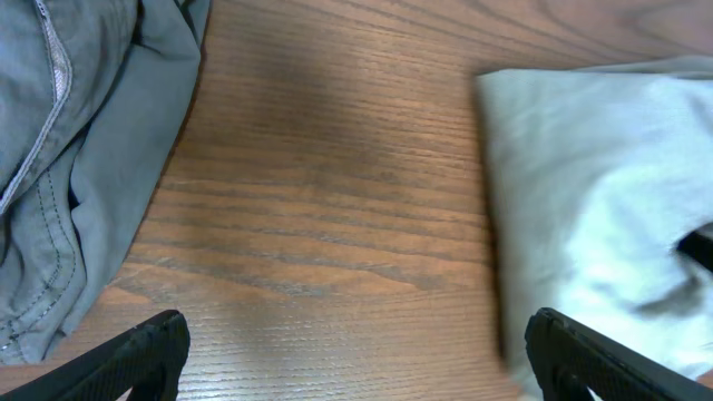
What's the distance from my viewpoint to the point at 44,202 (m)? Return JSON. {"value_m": 0.164}
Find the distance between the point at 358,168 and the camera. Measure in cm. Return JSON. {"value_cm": 24.7}
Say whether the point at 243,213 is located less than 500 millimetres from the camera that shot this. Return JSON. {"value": true}
